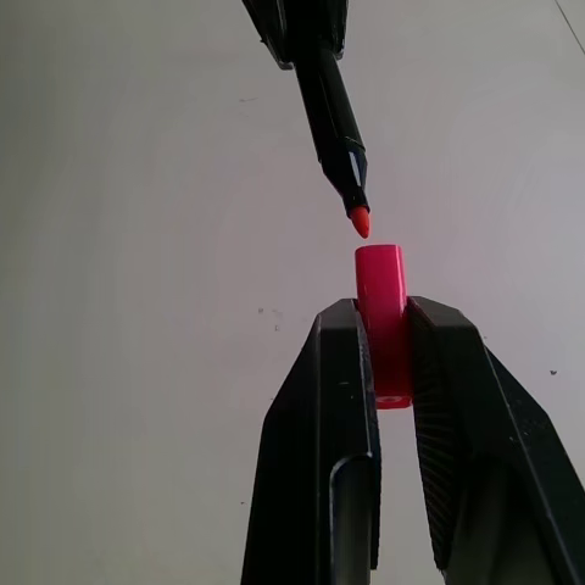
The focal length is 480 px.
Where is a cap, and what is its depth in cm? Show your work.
Pixel: (380, 293)
Edge pixels: (378, 245), (391, 408)
Span in the image = sqrt((391 - 378)^2 + (408 - 245)^2) = 164 px
Real span ≈ 3.3 cm
Distance from the camera = focal length * real span / span in the image = 480 * 3.3 / 164 = 9.7 cm
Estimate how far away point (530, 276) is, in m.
0.232
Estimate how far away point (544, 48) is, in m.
0.346
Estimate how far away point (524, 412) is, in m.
0.065
